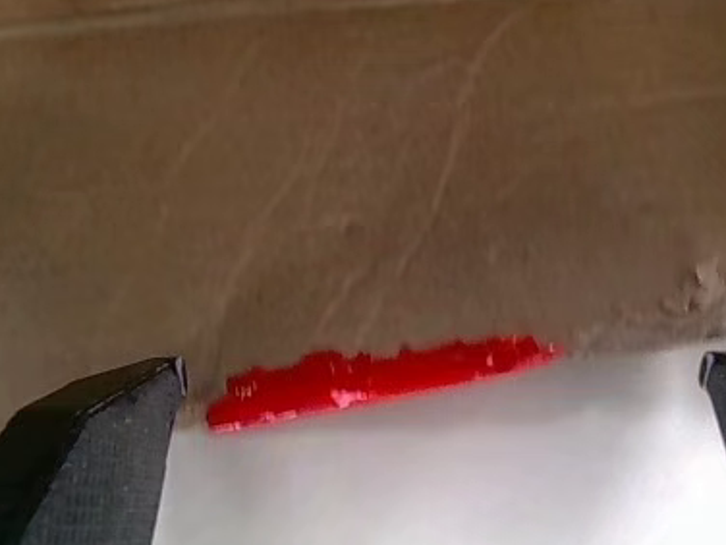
Query: How far from the camera would you say the spot at pixel (0,250) is (centimeters)? Roughly is fine.
Result: About 12 cm
Query: How far from the camera would you say the spot at pixel (226,62) is (centimeters)? Roughly is fine.
Result: About 13 cm
Query: How far from the camera would you say the spot at pixel (694,132) is (centimeters)? Roughly is fine.
Result: About 12 cm
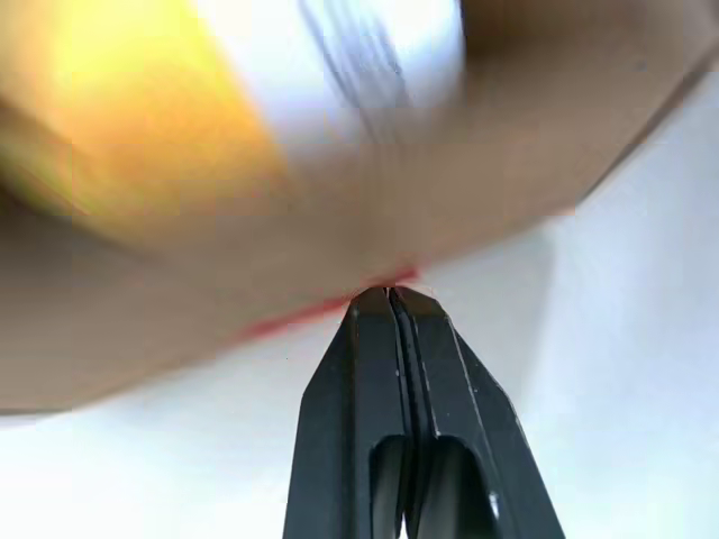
Query: How far from the camera would you say the spot at pixel (317,376) is (centimeters)? Roughly is fine.
Result: About 7 cm
Query: How far from the camera would you say the spot at pixel (499,430) is (centimeters)? Roughly is fine.
Result: About 6 cm
Query: How far from the camera would you say the spot at pixel (300,429) is (centimeters)? Roughly is fine.
Result: About 6 cm
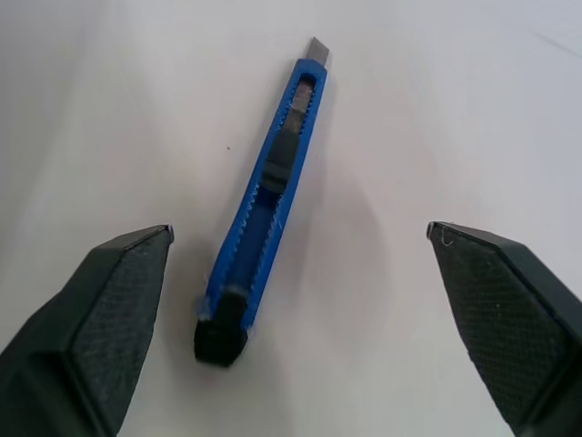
Query: How far from the camera would you say the spot at pixel (103,317) is (centimeters)? Roughly is fine.
Result: About 6 cm
Query: How far from the camera would you say the spot at pixel (506,382) is (centimeters)? Roughly is fine.
Result: About 7 cm
Query: How far from the camera would you say the spot at pixel (378,293) is (centimeters)? Roughly is fine.
Result: About 12 cm
